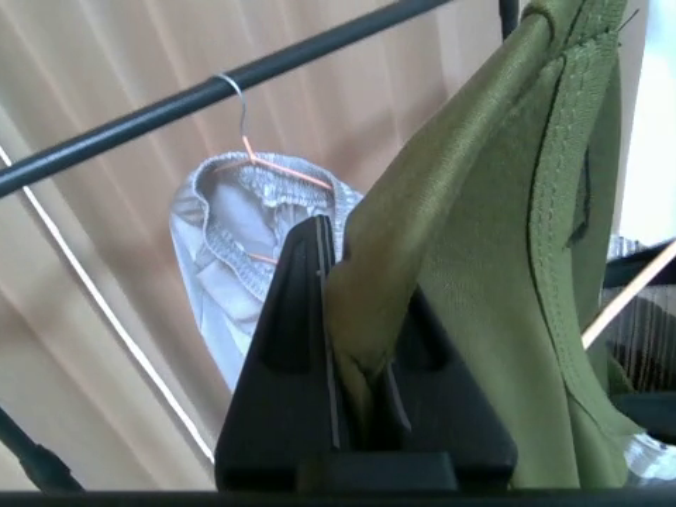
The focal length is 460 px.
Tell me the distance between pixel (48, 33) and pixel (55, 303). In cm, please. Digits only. 34.5
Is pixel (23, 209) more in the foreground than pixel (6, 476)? Yes
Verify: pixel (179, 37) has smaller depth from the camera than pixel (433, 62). Yes
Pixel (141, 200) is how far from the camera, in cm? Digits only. 61.5
